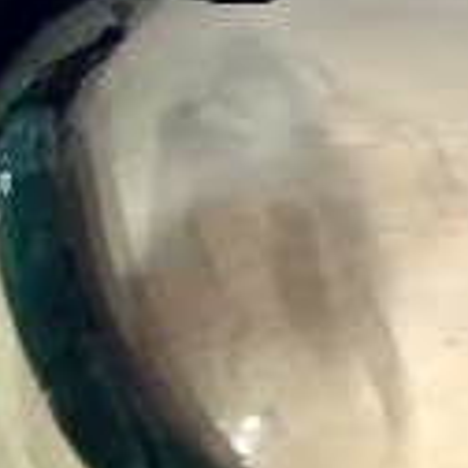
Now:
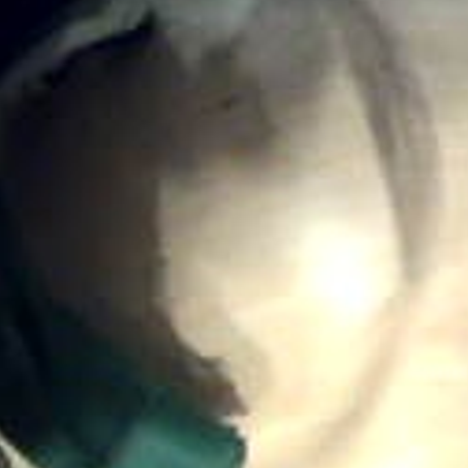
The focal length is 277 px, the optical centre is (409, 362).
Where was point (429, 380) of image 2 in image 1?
out of view
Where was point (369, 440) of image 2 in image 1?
out of view
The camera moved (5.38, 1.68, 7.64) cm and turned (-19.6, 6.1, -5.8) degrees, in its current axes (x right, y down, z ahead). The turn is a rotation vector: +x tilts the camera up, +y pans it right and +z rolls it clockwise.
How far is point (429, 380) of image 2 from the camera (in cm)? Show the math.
In image 1: out of view, so can't triangulate
Depth ~ 12.2 cm
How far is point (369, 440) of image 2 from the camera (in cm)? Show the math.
In image 1: out of view, so can't triangulate
Depth ~ 12.6 cm
